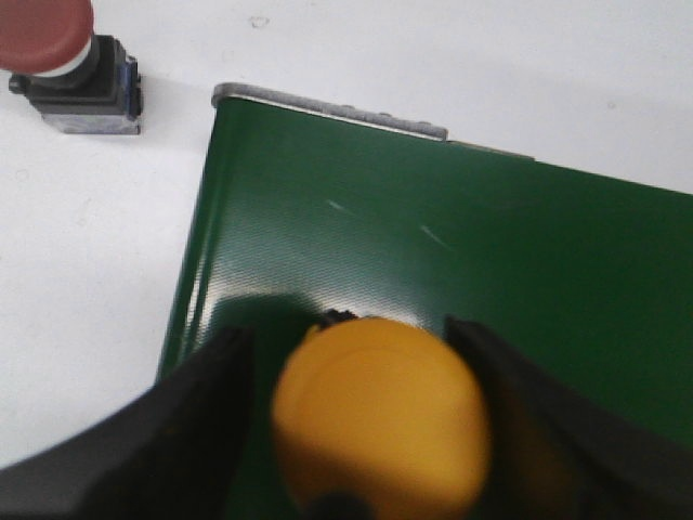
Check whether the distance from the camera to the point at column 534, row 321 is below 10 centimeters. No
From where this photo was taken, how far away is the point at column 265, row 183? 17.4 centimeters
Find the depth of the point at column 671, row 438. 17.7 centimeters
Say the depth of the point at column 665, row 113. 27.8 centimeters
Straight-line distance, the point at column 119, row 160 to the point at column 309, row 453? 18.8 centimeters
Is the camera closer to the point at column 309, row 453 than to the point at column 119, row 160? Yes
